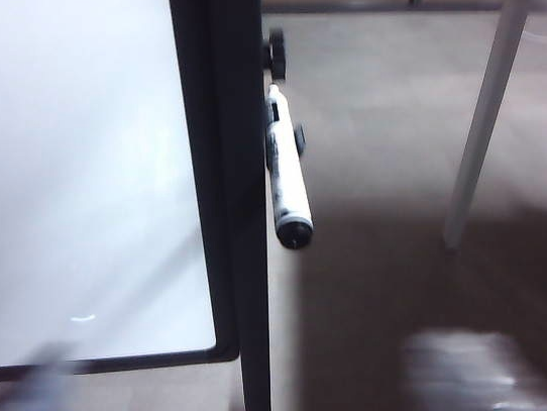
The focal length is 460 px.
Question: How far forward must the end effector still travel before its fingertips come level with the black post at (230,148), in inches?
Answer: Looks like 4.9in.

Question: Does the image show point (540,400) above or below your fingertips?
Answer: Point (540,400) appears below the fingertips in the image.

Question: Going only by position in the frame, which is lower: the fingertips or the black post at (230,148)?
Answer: In the frame, the fingertips appear lower than the black post at (230,148).

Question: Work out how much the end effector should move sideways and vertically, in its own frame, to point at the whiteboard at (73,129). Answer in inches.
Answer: It's 4.0in left and 0.9in down.

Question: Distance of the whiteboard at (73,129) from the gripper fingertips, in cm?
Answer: I estimate 17.4cm.

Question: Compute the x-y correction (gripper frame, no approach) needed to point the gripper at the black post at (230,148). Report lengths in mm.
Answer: Move 21mm left and 23mm down.

